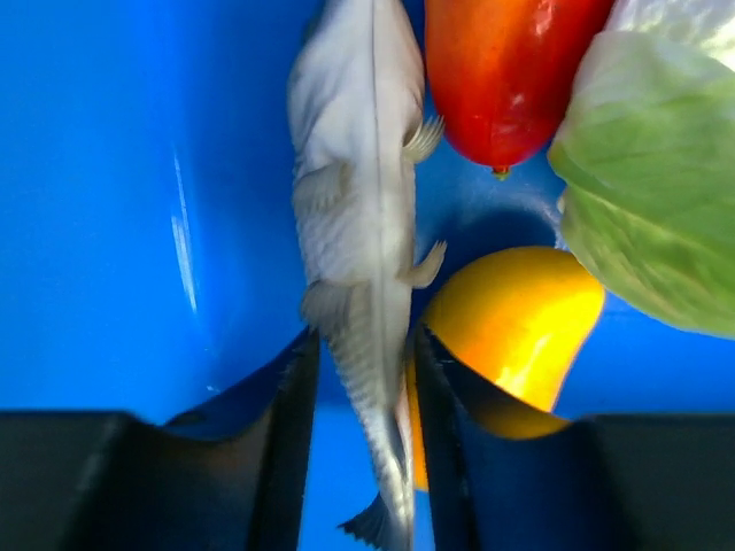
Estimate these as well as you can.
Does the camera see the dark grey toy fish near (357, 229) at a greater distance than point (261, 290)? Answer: No.
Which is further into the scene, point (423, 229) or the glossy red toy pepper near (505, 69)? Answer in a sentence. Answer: Of point (423, 229) and the glossy red toy pepper near (505, 69), the one sitting further away is point (423, 229).
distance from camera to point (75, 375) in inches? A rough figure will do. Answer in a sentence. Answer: From the viewpoint of this photo, point (75, 375) is 6 inches away.
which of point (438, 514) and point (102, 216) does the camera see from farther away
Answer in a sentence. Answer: Between point (438, 514) and point (102, 216), the one lying at greater depth is point (102, 216).
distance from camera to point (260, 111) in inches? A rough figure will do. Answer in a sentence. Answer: The range from the camera to point (260, 111) is 7 inches.
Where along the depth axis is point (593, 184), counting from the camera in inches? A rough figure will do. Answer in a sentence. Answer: Point (593, 184) has a depth from the camera of 4 inches.
